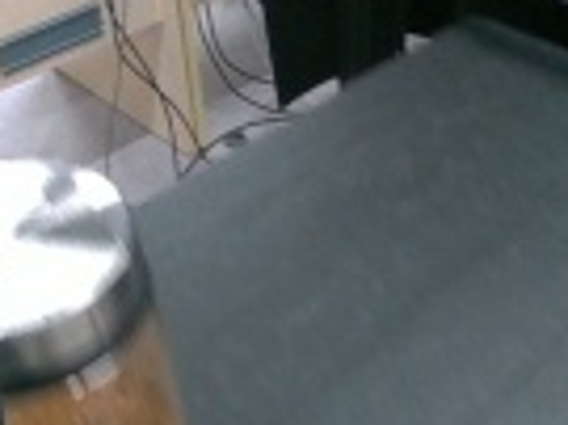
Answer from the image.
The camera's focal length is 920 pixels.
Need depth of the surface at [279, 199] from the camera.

The distance between the camera and the surface at [279, 199] comes out to 41.1 cm.

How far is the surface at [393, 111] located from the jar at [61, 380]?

As the crow flies, the surface at [393, 111] to the jar at [61, 380] is 28.3 cm.

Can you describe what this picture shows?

A container with a shiny metallic top stands at the left next to a broad dark grey surface, with loose dark cables and pale wood-coloured furniture in the background.

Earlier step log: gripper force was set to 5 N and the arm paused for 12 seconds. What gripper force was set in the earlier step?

The gripper force was set to 5 N.

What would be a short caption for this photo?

Shiny-lidded container beside a dark grey surface

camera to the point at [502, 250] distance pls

The point at [502, 250] has a depth from the camera of 37.2 cm.

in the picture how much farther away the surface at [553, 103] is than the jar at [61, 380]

The extra depth of the surface at [553, 103] over the jar at [61, 380] is 24.3 cm.

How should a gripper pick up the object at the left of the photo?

Grip it gently around its sides and keep it upright, as the shiny top may be slippery or come loose.

